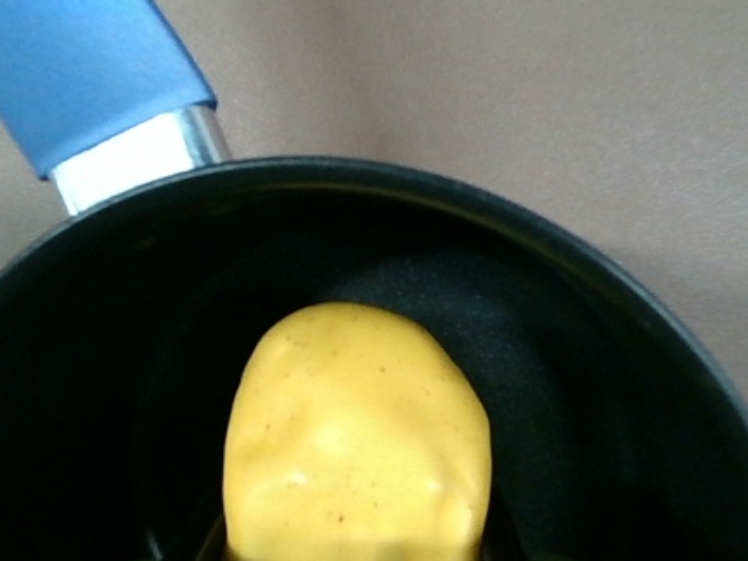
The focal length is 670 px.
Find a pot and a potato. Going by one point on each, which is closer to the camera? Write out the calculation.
Pot: at (619, 376), depth: about 17.2 cm
Potato: at (354, 463), depth: about 12.4 cm
Compare the depths: 12.4 < 17.2
Closer: potato
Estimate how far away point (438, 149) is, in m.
0.190
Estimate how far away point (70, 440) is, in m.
0.164
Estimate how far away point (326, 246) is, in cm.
18.3
